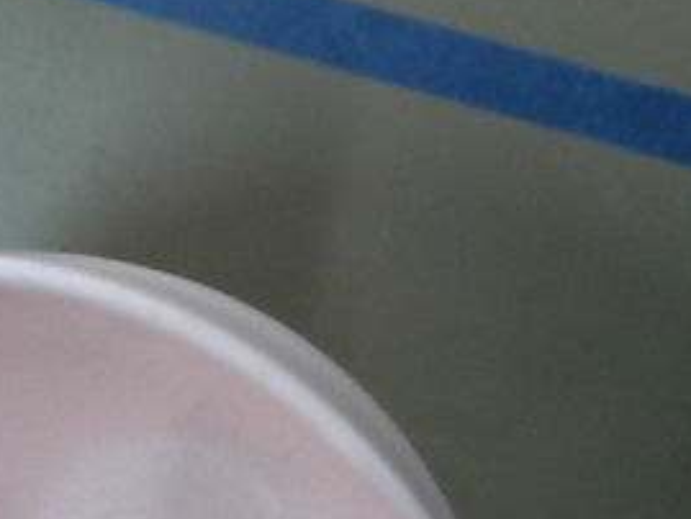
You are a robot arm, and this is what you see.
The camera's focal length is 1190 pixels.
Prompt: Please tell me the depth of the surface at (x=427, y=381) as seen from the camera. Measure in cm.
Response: Approx. 18.5 cm.

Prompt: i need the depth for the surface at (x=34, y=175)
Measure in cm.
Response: Approx. 18.4 cm.

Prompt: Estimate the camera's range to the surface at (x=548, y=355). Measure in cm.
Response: Approx. 18.1 cm.

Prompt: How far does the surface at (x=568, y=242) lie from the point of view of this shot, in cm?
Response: Approx. 17.7 cm.

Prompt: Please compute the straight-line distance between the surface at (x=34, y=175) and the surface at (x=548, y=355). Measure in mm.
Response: Approx. 83 mm.

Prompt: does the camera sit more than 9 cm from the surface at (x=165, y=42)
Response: Yes.

